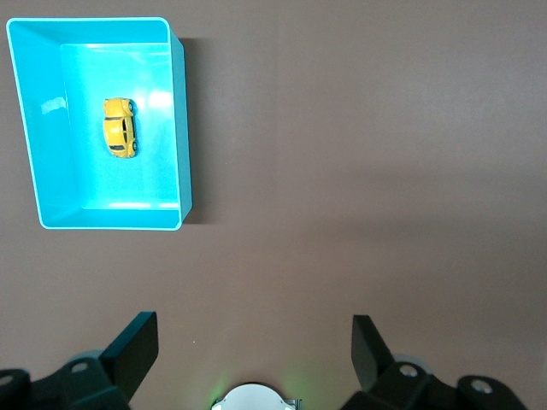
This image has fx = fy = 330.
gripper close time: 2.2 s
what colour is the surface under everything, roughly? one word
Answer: Brown
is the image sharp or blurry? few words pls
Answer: fairly sharp, in focus
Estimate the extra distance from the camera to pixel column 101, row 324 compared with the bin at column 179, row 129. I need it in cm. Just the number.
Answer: 16.2
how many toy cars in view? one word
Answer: One
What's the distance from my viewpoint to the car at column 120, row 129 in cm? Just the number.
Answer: 57.3
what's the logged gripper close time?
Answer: The gripper close time is 2.2 s.
